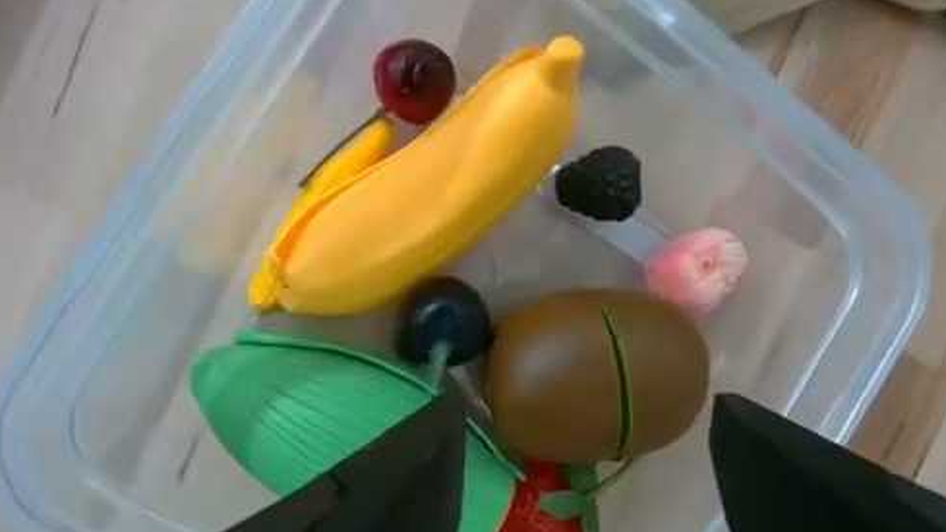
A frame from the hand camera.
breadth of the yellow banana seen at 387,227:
3.0 centimetres.
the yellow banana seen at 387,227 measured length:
9.8 centimetres.
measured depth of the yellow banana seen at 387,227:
16.3 centimetres.
